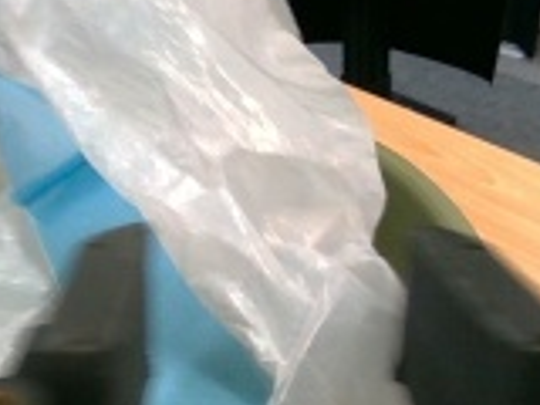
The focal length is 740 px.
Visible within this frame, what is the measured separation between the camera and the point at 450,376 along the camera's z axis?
86mm

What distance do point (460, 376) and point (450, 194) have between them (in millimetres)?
459

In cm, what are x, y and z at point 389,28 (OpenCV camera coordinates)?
(26.0, -38.1, 166.4)

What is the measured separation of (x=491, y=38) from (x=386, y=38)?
0.826ft

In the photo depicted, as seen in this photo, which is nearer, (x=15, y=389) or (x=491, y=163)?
(x=15, y=389)

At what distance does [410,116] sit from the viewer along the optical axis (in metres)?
0.62

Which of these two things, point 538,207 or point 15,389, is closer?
point 15,389

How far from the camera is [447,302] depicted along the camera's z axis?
0.09 meters

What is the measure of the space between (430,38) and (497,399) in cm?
160.4

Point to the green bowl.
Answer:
(423, 200)

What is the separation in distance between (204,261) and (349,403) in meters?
0.03

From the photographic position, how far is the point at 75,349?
0.07 meters

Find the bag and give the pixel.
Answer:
(177, 55)

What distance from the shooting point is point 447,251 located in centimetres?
9.7

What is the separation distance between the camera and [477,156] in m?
0.57

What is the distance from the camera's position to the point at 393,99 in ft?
6.24

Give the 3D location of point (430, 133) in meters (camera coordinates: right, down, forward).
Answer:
(0.126, -0.054, 0.600)

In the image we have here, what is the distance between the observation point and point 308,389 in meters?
0.10
